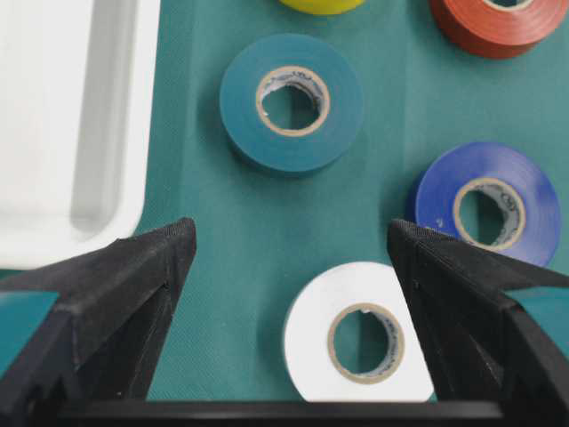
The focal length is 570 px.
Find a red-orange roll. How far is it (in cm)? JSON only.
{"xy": [491, 30], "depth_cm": 29.5}
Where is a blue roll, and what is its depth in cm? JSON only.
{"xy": [299, 61], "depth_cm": 28.4}
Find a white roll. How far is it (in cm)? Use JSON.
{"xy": [366, 286], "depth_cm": 26.9}
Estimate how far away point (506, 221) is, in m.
0.294
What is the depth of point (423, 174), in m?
0.282
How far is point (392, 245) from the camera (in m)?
0.170
